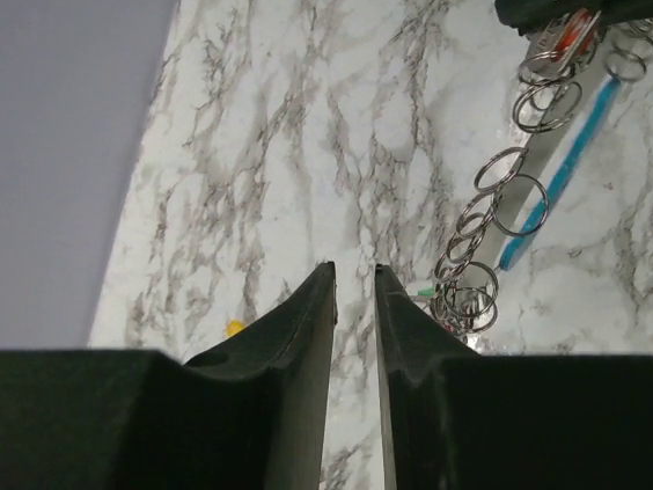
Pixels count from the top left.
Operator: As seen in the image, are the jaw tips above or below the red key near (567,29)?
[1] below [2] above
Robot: [1] below
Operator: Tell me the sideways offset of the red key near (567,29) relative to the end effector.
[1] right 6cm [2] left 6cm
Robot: [1] right 6cm
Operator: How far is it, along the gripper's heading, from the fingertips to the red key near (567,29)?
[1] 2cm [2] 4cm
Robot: [2] 4cm
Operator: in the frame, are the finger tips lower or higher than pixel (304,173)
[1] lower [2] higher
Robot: [1] lower
